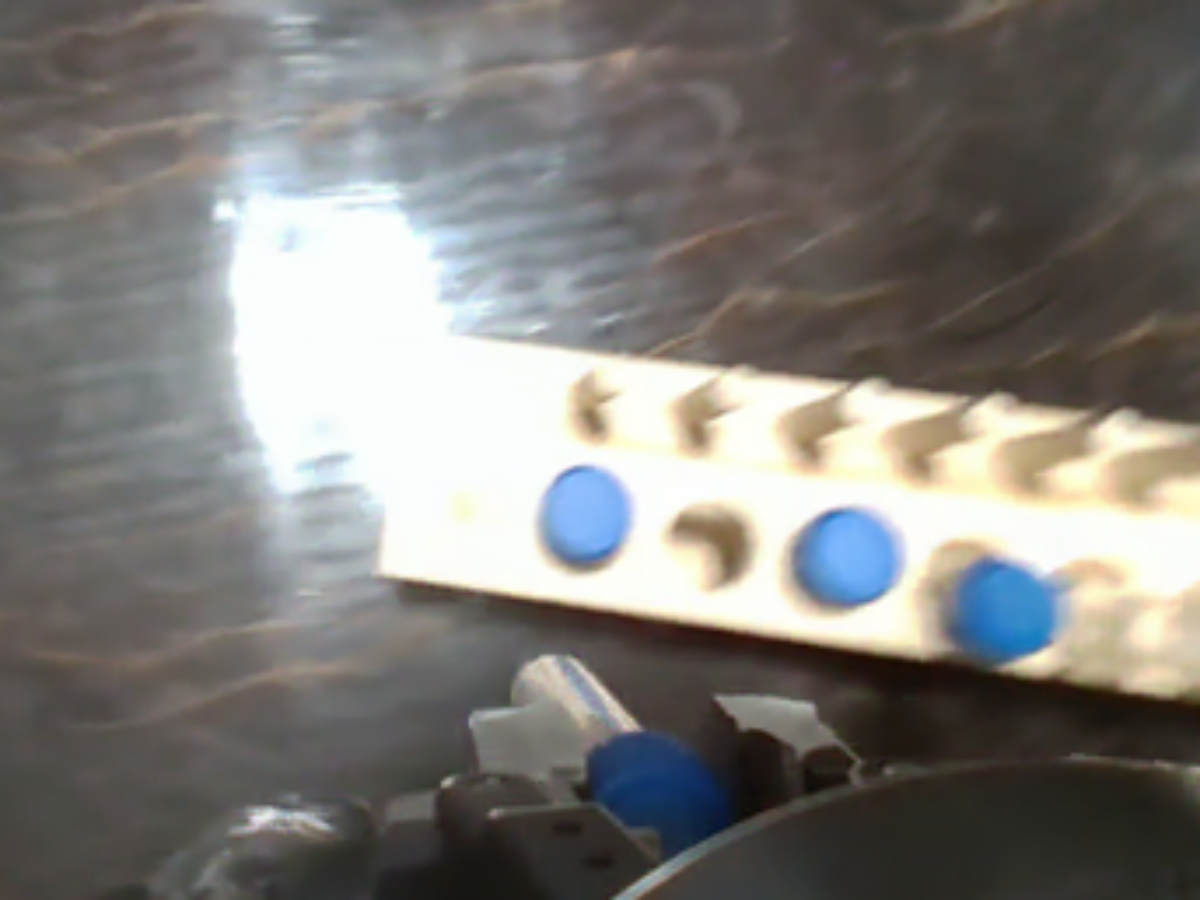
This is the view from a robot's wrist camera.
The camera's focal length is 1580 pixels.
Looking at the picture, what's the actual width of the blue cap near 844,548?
0.022 meters.
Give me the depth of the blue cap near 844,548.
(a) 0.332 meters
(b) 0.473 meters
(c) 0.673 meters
a
